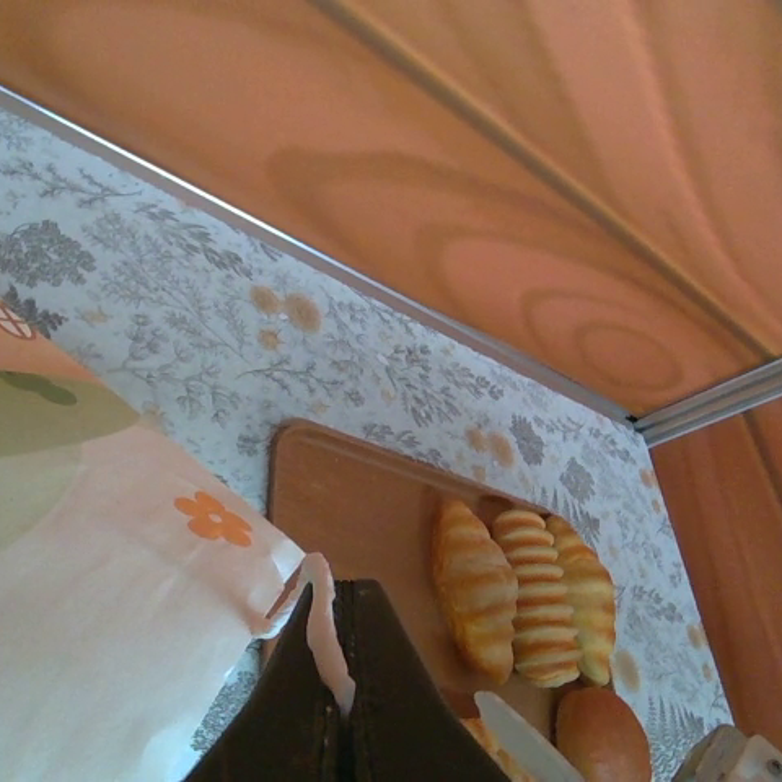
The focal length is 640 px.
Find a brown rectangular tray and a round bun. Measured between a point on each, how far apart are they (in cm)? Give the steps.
Brown rectangular tray: pixel (352, 500), depth ≈ 49.3 cm
Round bun: pixel (601, 740), depth ≈ 48.9 cm
Gap across the image ≈ 26.9 cm
Depth gap = 49.3 − 48.9 = 0.4 cm
Distance = √(gap across the image² + depth gap²) = √(26.9² + 0.4²) = 26.9 cm
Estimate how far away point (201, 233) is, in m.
0.523
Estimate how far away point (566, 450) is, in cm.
74.8
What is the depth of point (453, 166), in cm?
57.1
